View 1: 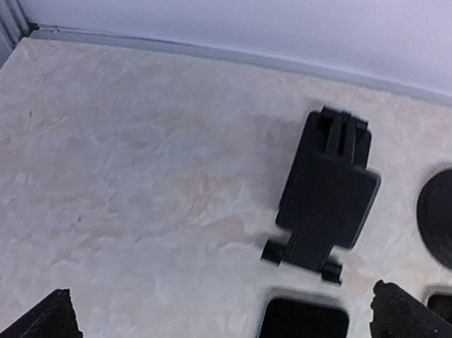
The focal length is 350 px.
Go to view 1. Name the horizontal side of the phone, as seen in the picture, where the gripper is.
left
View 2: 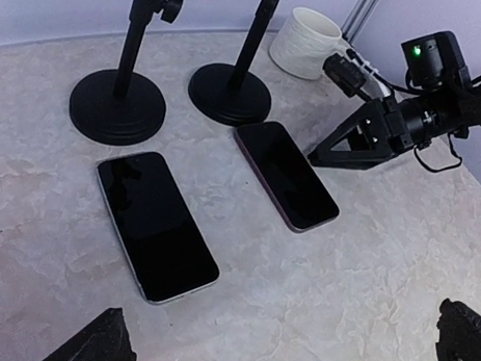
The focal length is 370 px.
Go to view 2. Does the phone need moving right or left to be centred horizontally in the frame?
right
